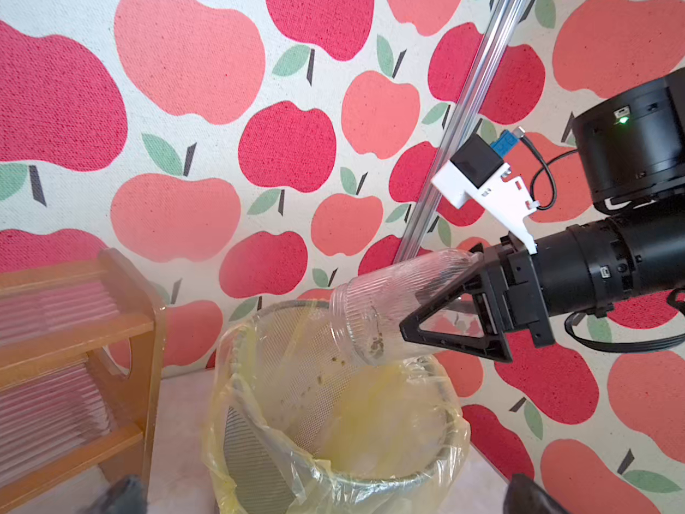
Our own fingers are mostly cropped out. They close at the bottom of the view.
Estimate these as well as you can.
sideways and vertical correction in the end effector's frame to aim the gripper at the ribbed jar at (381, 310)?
right: 4.6 cm and down: 6.9 cm
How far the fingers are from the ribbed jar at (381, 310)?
21.9 cm
